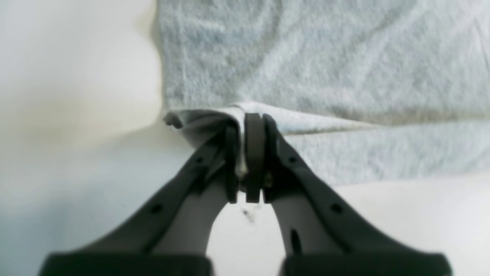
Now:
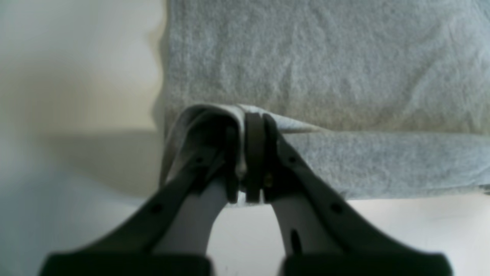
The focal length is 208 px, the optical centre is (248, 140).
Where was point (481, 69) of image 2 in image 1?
out of view
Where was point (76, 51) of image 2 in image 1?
out of view
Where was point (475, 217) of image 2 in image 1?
out of view
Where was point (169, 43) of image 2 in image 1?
out of view
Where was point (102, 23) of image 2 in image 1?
out of view
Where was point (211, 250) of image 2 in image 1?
hidden
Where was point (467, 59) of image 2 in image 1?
out of view
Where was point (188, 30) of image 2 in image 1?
out of view
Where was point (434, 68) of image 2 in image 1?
out of view
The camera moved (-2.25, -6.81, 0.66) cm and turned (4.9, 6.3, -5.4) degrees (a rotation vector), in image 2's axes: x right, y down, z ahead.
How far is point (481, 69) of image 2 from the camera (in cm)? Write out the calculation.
In image 1: out of view, so can't triangulate
Estimated depth ≈ 27.2 cm
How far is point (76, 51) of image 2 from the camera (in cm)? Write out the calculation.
In image 1: out of view, so can't triangulate
Estimated depth ≈ 19.4 cm
